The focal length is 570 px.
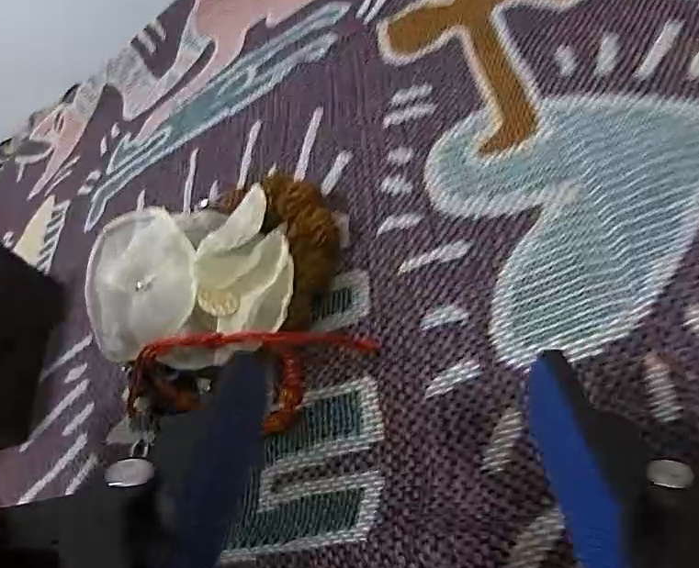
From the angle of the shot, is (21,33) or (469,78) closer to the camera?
(469,78)

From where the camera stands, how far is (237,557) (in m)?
0.169

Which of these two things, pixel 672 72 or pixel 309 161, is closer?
pixel 672 72

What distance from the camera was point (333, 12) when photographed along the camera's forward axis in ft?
1.093

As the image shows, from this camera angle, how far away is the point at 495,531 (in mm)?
133

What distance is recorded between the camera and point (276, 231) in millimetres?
199

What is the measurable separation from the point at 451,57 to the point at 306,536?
0.206m

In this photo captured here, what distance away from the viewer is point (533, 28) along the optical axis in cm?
22.0

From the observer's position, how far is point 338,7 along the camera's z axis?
333 mm

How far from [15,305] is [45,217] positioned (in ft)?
0.538

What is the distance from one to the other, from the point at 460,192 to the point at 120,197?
26.0cm

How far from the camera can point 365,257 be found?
0.686 ft

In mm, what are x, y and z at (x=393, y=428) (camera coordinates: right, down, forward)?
(13, 44, 167)

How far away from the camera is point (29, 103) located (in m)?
1.838

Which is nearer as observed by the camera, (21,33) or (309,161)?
(309,161)

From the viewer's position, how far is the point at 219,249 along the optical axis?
0.194 m

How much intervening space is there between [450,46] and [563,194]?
11.2cm

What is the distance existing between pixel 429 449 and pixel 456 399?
1.7cm

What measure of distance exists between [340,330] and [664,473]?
0.438ft

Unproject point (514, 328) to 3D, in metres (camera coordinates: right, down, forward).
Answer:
(0.048, 0.014, 0.160)

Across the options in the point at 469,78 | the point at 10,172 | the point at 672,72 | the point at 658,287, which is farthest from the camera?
the point at 10,172

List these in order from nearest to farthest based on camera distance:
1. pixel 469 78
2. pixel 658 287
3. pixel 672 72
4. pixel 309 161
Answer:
pixel 658 287 < pixel 672 72 < pixel 469 78 < pixel 309 161

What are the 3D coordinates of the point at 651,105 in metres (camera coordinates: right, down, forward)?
(0.103, -0.060, 0.167)
